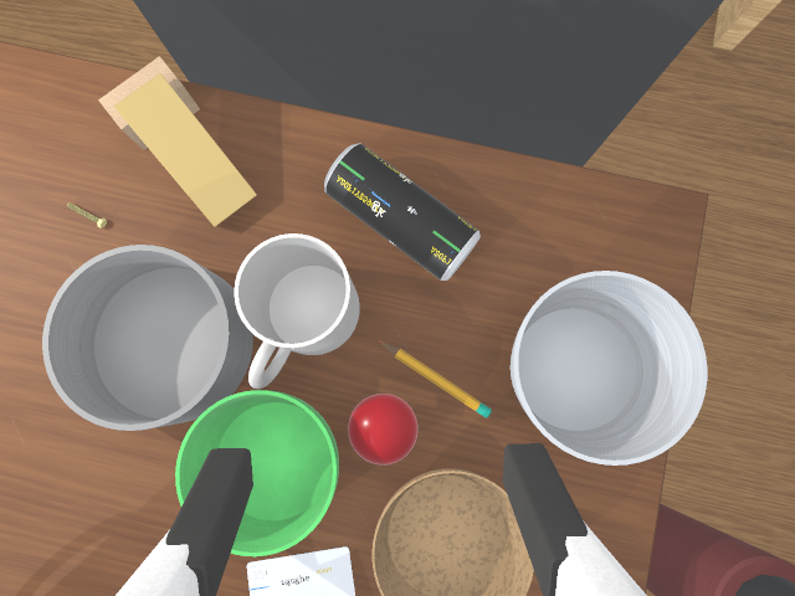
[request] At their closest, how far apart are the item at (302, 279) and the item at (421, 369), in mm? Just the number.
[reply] 23
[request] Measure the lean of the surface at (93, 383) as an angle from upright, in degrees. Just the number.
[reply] 0
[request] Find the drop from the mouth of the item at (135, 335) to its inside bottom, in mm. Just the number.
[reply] 67
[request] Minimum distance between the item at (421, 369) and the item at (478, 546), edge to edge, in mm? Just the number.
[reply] 49
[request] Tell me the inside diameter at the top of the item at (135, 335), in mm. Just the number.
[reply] 131
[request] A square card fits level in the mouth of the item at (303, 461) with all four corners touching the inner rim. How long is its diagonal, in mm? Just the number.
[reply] 113
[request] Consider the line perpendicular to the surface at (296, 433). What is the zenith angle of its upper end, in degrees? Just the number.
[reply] 0
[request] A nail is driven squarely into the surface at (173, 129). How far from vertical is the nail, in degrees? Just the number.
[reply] 25
